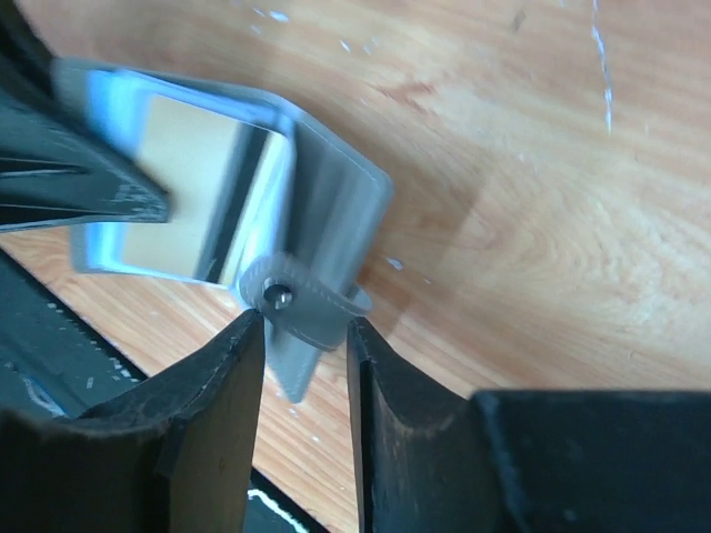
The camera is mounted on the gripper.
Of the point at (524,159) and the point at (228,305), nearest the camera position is the point at (524,159).
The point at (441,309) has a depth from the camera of 20.2 cm.
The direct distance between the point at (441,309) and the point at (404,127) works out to 7.7 cm.
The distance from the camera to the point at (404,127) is 19.9 cm.
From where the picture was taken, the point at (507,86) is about 18.2 cm away.
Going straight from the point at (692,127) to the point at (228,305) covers 20.8 cm.
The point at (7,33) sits 16.2 cm from the camera.
